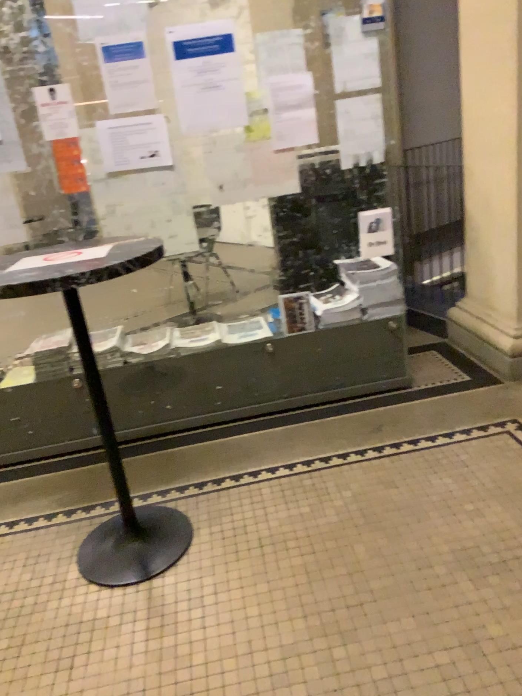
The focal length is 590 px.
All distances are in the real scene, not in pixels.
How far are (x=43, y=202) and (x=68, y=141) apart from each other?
29 centimetres

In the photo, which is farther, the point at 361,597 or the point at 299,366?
the point at 299,366

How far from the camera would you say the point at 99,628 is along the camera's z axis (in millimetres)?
1862

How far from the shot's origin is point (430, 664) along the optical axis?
1581 mm

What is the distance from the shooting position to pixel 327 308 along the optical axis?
298 centimetres

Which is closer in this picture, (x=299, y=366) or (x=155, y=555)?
(x=155, y=555)

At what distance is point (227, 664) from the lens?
1.67 m

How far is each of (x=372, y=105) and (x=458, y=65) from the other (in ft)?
2.43

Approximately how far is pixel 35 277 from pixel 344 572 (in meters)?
1.33

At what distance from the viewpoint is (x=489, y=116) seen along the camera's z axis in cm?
279

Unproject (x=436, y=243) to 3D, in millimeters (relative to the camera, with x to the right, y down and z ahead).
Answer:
(1225, -726, 4086)

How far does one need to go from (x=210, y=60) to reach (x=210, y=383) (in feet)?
4.93

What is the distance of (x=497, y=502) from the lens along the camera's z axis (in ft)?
7.04

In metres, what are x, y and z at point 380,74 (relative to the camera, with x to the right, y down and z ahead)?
(0.54, -1.22, 2.60)

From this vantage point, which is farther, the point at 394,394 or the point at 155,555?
the point at 394,394

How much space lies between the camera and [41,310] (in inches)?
107

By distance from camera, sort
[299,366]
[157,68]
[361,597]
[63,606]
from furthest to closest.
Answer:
[299,366], [157,68], [63,606], [361,597]

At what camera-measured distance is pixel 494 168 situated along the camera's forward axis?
284 centimetres

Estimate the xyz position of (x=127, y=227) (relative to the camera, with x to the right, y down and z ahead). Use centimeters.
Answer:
(-62, -56, 269)

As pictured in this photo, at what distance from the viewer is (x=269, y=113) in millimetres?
2579

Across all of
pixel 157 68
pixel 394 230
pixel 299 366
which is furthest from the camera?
pixel 394 230

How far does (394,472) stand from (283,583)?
2.44 feet

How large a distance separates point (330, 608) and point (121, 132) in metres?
2.04
